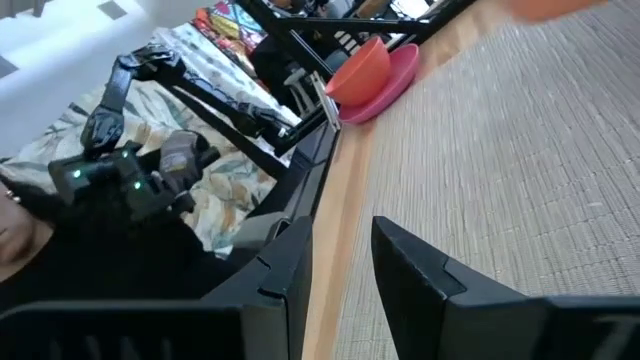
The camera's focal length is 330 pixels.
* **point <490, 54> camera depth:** 420 millimetres
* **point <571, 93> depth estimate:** 277 millimetres
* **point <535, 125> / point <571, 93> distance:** 38 millimetres
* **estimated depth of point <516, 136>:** 295 millimetres
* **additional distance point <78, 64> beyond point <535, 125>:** 2169 millimetres
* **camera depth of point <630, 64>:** 252 millimetres
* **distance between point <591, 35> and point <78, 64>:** 3102 millimetres
